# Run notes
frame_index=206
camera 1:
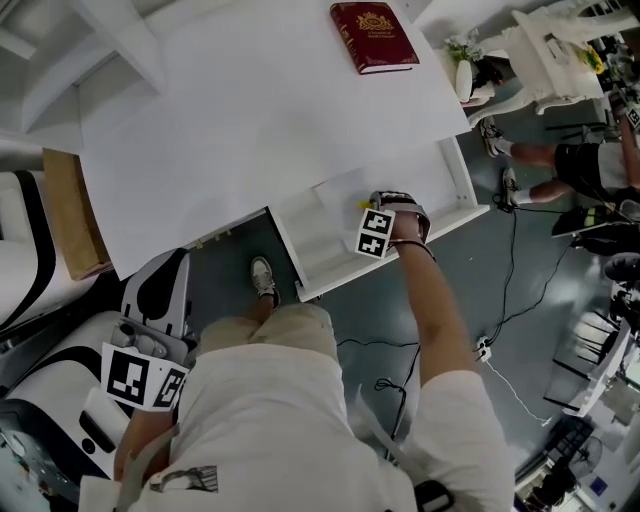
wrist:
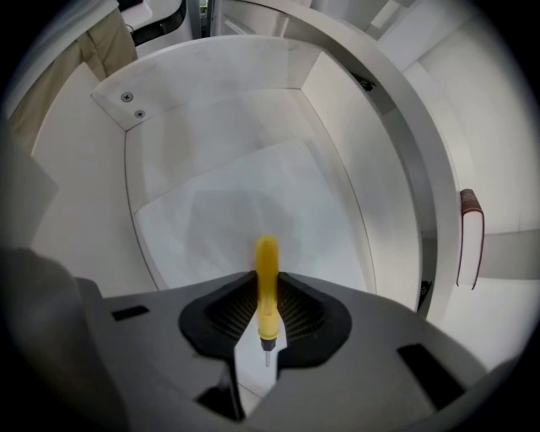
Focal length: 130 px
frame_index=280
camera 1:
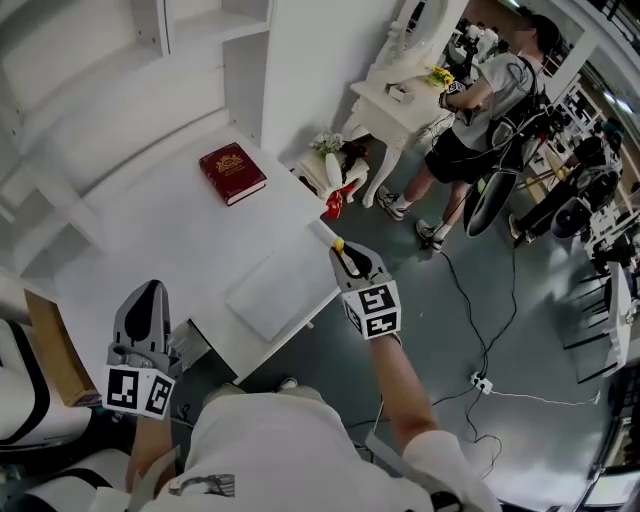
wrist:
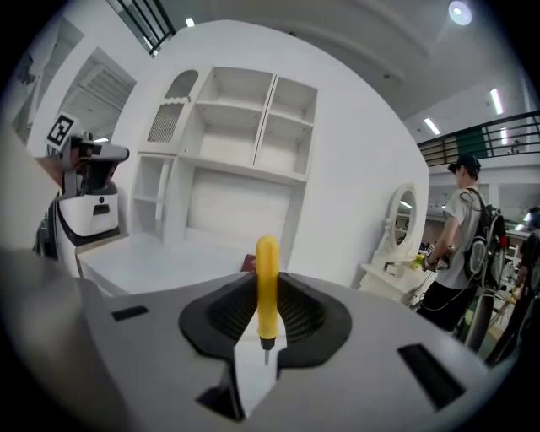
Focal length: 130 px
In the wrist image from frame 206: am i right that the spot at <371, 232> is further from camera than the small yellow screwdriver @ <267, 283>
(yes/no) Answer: Yes
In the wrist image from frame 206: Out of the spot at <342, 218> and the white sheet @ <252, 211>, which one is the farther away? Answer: spot at <342, 218>
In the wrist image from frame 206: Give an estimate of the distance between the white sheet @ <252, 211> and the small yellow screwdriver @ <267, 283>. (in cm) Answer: 6.9
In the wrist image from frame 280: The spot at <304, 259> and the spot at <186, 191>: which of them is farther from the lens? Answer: spot at <304, 259>
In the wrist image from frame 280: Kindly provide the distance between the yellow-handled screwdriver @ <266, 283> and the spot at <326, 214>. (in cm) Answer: 87.6
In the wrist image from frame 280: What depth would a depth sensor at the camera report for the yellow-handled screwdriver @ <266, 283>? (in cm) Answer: 10.5
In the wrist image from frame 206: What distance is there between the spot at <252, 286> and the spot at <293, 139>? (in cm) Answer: 16.4
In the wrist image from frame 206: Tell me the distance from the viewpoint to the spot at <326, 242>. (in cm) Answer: 13.7
